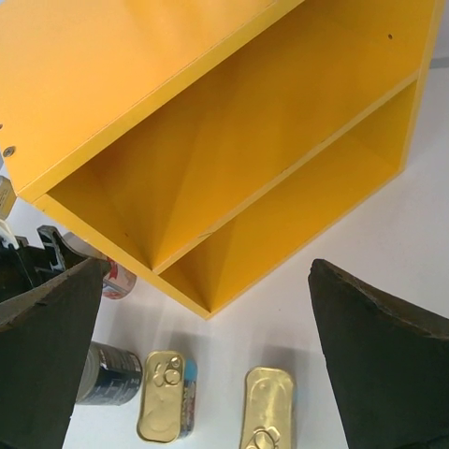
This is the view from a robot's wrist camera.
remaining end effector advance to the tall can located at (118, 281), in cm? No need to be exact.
19 centimetres
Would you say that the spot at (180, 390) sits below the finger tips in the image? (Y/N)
Y
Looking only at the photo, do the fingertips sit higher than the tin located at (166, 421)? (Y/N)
Y
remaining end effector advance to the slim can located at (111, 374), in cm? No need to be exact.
5 centimetres
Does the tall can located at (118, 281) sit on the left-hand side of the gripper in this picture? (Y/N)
Y
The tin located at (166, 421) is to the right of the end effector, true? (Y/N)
N
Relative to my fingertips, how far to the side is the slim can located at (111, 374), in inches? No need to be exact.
Left 5 inches
